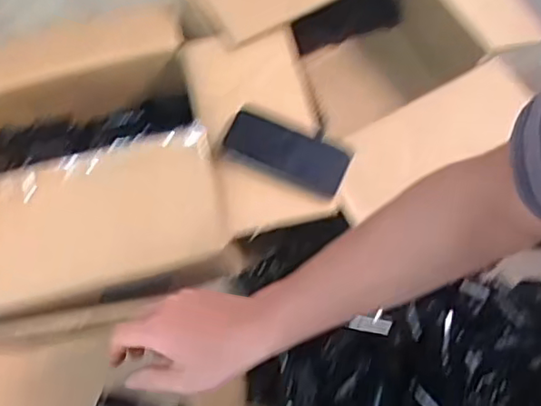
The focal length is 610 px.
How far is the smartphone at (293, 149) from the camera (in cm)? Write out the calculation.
Edges: (227, 128), (344, 178)
True size across the view ≈ 14.7 cm
Size in the image = √((344 - 227)² + (178 - 128)²) = 127 px
Depth = focal length · true size / size in the image = 610 · 14.7 / 127 = 70.6 cm
